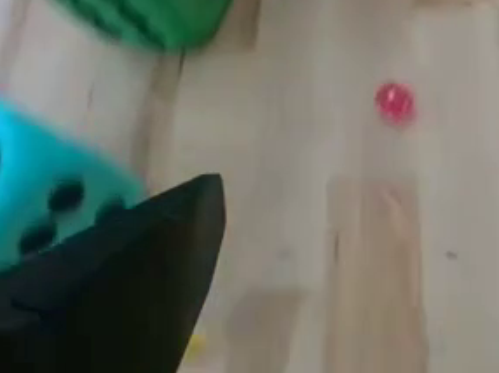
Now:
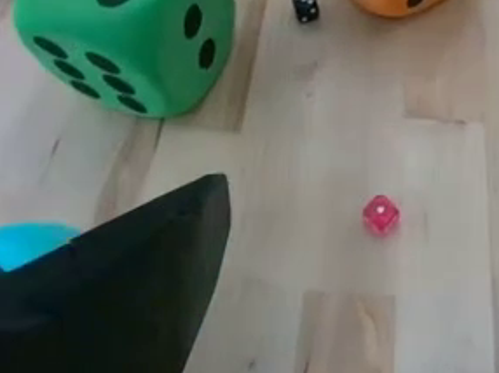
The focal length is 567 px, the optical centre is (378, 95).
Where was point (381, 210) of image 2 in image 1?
[393, 96]
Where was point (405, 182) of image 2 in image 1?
[417, 66]
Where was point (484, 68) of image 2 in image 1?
out of view
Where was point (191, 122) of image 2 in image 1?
[208, 47]
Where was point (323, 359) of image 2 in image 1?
[352, 240]
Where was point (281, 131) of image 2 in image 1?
[293, 42]
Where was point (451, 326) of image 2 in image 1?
[473, 195]
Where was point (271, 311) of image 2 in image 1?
[299, 203]
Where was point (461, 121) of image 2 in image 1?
[468, 3]
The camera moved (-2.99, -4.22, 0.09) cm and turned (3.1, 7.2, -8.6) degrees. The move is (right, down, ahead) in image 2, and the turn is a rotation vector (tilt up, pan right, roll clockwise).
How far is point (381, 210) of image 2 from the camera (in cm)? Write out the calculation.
Match in image 1: (393, 96)
Lens distortion: small
Without the rotation = (393, 96) rotated by (-3.1, -7.2, 8.6) degrees = (319, 124)
Disparity in y = 124 − 210 = -86 px
Pixels from centre = 124 − 95 = 29 px
Depth = (focal length × move down − pixels from centre × move ahead) / disparity = (567 × (-4.22) − 29 × 0.09) / (-86) = (-2392.74 − 2.61) / (-86) = -2395.35 / (-86) = 27.9 cm
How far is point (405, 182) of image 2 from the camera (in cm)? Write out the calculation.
Match in image 1: (417, 66)
Lens distortion: small
Without the rotation = (417, 66) rotated by (-3.1, -7.2, 8.6) degrees = (347, 97)
Disparity in y = 97 − 182 = -85 px
Pixels from centre = 97 − 95 = 2 px
Depth = (focal length × move down − pixels from centre × move ahead) / disparity = (567 × (-4.22) − 2 × 0.09) / (-85) = (-2392.74 − 0.18) / (-85) = -2392.92 / (-85) = 28.2 cm
